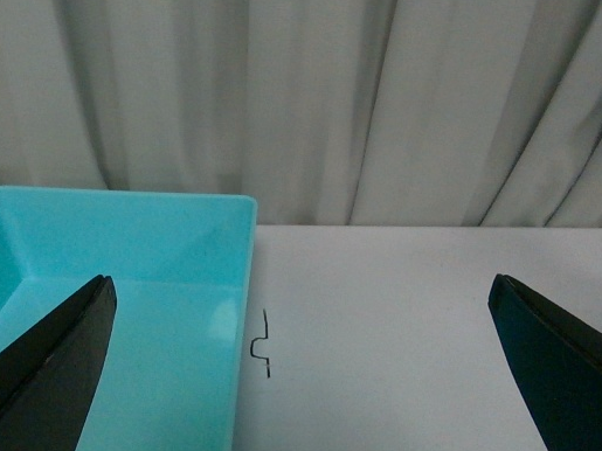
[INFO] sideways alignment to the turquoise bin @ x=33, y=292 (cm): left 22.1
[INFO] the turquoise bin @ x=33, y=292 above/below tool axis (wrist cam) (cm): down 24.8
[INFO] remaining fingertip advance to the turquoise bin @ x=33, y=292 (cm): 25.7
